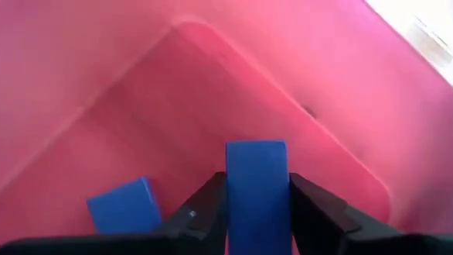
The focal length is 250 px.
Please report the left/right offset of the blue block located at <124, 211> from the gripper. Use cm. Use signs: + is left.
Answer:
+5.8
